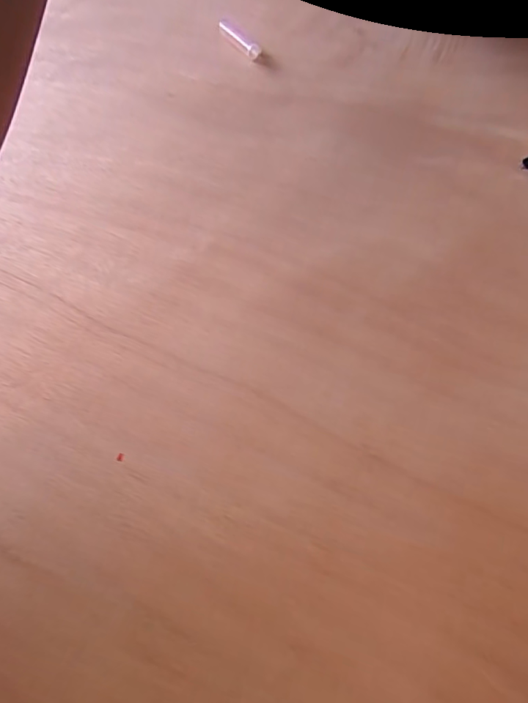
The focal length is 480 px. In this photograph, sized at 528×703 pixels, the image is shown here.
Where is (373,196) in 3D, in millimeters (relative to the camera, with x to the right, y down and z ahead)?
(69, -98, 299)

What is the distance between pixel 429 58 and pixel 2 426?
1.327 feet

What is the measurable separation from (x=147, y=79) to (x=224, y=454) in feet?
1.032

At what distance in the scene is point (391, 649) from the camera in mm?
181

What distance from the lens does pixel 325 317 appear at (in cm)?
25.5

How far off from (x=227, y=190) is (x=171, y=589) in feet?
0.763

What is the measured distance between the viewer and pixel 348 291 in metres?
0.265

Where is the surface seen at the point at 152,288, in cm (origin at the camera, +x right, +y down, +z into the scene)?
(-6.3, -3.6, 27.1)

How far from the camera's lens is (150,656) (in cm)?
18.4

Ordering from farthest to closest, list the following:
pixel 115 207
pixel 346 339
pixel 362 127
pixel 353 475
pixel 362 127 → pixel 115 207 → pixel 346 339 → pixel 353 475

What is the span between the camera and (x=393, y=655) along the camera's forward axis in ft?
0.591

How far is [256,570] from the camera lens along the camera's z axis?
0.649 ft

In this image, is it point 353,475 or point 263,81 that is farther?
point 263,81

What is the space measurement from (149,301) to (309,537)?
0.492ft

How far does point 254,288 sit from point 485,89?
0.829 ft

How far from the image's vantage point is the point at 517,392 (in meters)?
0.235

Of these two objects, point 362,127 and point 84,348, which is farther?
point 362,127

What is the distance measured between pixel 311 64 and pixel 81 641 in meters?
0.406

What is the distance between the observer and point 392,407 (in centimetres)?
23.2

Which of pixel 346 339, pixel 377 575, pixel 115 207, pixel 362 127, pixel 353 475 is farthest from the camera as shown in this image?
pixel 362 127

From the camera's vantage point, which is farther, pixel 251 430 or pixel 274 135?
pixel 274 135

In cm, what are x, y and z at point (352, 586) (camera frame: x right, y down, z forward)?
(3.6, 9.5, 19.3)

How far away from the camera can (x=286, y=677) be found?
0.179 m
